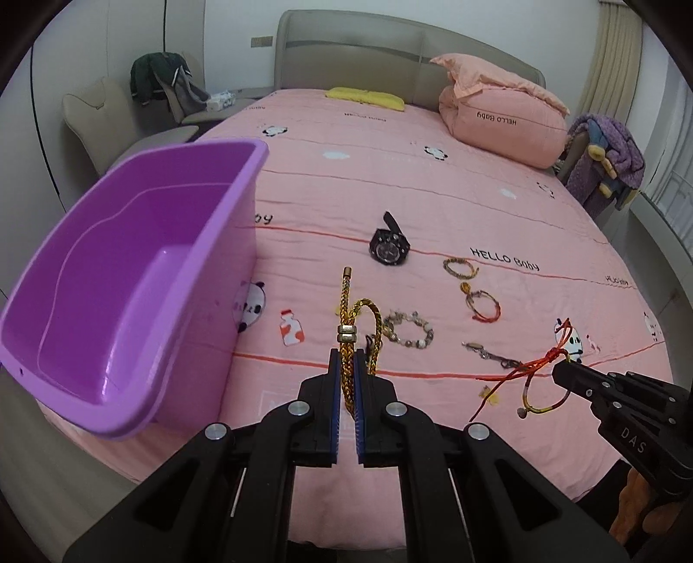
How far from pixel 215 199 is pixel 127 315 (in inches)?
8.97

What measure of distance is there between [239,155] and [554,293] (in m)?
0.654

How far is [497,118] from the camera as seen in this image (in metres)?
0.861

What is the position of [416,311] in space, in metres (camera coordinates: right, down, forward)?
(0.101, 0.032, 0.380)

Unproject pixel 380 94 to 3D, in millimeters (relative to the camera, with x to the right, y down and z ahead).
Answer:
(209, -1212, 1316)

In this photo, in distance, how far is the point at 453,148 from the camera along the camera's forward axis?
951mm

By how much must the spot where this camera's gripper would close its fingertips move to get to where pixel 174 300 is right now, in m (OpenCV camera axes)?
(-0.100, -0.029, 0.000)

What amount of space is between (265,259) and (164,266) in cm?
18.3

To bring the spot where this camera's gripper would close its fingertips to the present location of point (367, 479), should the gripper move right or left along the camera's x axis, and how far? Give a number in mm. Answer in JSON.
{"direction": "right", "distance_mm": 22}

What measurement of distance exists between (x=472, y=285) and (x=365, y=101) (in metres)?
1.381

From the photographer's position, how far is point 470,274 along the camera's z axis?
1.483 ft

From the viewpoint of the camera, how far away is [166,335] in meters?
0.117

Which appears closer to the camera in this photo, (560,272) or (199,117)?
(560,272)

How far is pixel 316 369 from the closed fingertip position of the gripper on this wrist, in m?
0.190

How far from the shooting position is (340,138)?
0.819m

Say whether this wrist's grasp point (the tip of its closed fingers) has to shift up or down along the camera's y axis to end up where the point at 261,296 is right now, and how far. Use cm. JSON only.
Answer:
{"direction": "up", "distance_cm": 2.5}

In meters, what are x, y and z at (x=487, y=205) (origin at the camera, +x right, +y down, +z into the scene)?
(0.397, -0.236, 0.648)

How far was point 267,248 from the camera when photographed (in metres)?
0.429

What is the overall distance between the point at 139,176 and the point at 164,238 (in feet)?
0.421

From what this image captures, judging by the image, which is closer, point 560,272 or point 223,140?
point 223,140

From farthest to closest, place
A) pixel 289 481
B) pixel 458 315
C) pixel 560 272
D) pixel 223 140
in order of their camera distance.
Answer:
pixel 560 272, pixel 458 315, pixel 223 140, pixel 289 481

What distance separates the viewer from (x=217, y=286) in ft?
0.719

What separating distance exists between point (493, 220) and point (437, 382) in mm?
494

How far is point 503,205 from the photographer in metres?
0.680

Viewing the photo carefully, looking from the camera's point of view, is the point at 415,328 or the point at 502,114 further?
the point at 502,114

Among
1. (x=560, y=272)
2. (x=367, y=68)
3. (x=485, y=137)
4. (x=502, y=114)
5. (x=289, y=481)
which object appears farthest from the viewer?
(x=367, y=68)

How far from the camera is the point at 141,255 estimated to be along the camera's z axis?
343 millimetres
